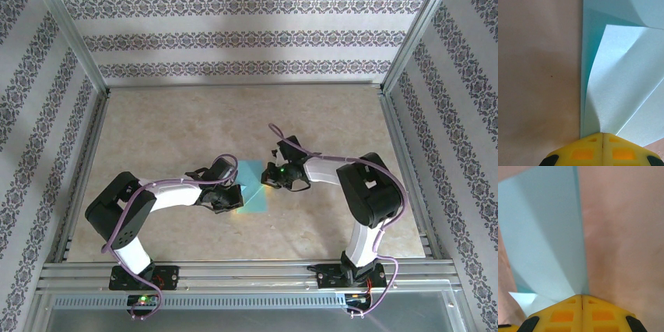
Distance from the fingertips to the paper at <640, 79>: 5 centimeters.
